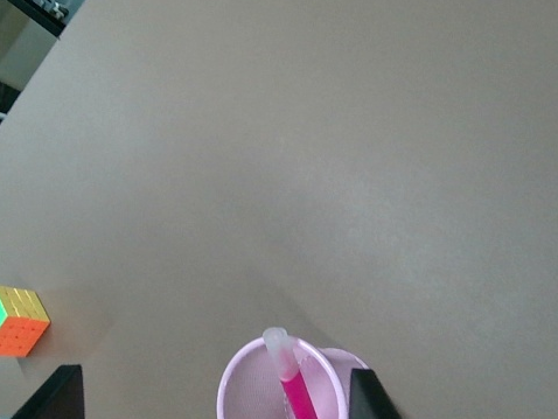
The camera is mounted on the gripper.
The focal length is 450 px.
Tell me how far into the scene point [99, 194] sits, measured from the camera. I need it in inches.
Close to 22.3 inches.
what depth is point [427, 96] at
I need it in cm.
The depth is 40.1 centimeters.
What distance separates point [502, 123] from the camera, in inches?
14.4 inches.
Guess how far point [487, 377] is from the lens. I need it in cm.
I'd estimate 31.8 centimeters.
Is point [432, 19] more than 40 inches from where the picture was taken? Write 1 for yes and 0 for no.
0
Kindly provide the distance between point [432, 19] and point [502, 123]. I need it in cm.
Somewhere around 12.3 centimeters.
